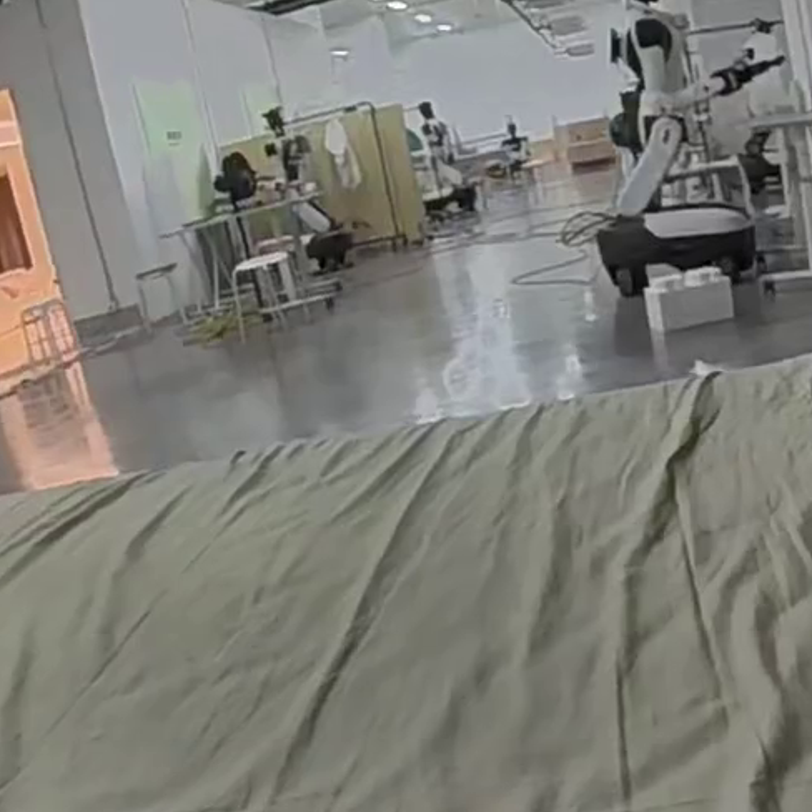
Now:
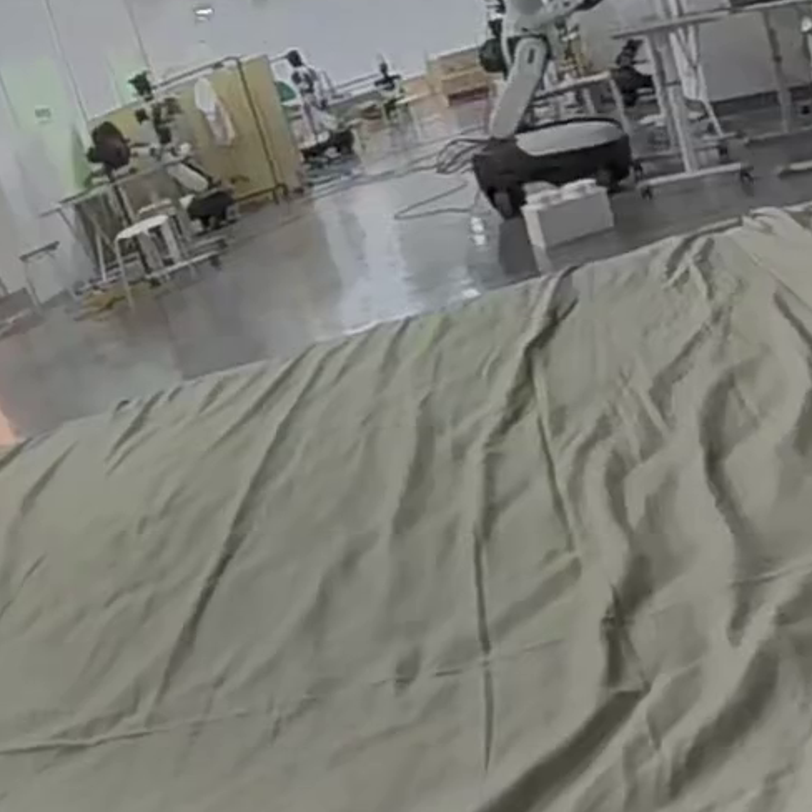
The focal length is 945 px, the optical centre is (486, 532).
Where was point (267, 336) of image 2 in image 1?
[372, 388]
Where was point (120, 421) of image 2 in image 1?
[236, 474]
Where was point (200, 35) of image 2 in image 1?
[335, 76]
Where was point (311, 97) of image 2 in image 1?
[439, 150]
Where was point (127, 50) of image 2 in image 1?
[262, 83]
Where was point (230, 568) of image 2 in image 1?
[353, 662]
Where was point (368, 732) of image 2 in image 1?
out of view
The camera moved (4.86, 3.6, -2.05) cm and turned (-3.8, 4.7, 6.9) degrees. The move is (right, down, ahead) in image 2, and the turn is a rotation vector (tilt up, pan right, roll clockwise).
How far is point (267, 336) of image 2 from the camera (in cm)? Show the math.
Same point in image 1: (372, 388)
Lens distortion: small
Without the rotation = (372, 388) rotated by (3.8, -4.7, -6.9) degrees = (270, 341)
Shift in y = 341 - 336 = 5 px, too small to triangulate
Depth ~ 375.2 cm
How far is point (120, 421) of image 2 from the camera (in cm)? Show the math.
Same point in image 1: (236, 474)
Lens distortion: too large to triangulate
Depth ~ 115.8 cm
